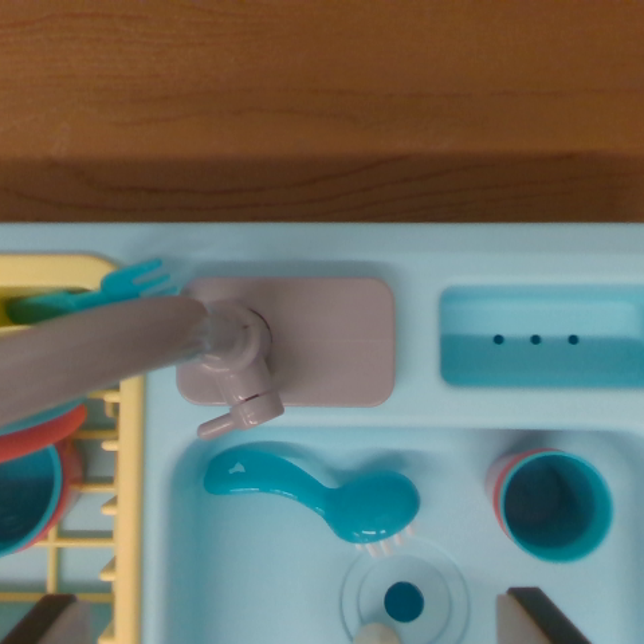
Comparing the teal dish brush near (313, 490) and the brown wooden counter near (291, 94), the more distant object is the brown wooden counter.
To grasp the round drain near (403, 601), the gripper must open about 2 cm.
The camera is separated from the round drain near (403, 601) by 38 cm.
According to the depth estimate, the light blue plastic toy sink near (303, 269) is 33 cm from the camera.
